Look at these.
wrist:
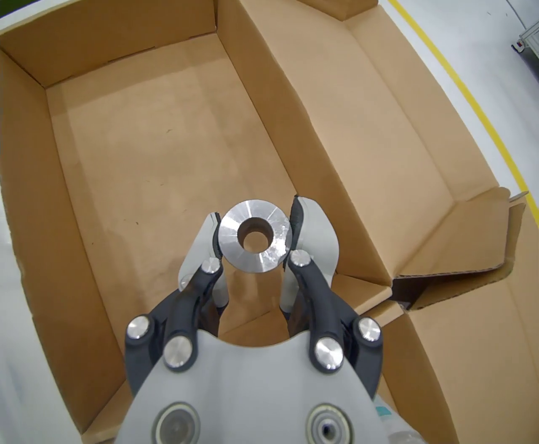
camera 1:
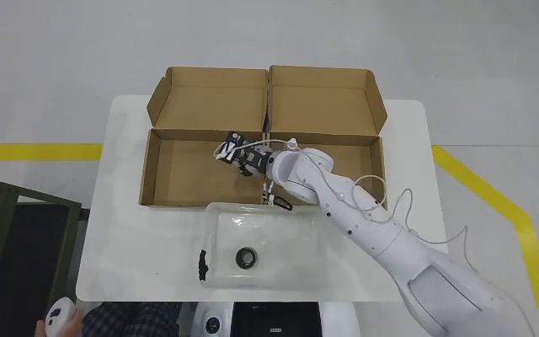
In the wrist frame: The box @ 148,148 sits 200 mm from the camera.
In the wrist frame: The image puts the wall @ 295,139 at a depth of 171 mm.
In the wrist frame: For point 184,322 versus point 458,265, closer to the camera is point 184,322.
